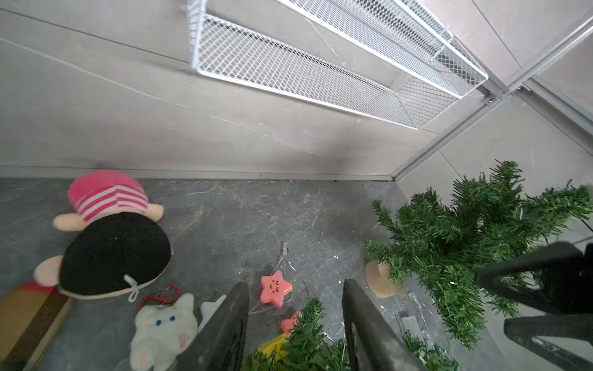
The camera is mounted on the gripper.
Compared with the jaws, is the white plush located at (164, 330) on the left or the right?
left
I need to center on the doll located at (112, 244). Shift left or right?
left
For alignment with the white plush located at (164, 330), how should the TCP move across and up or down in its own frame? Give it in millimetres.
170 left and 197 down
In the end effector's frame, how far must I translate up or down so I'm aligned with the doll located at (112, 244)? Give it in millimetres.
92 down
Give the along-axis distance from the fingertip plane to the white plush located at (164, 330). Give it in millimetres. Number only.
92
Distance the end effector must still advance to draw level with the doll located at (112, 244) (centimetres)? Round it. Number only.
13
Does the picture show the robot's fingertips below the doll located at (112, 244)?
yes
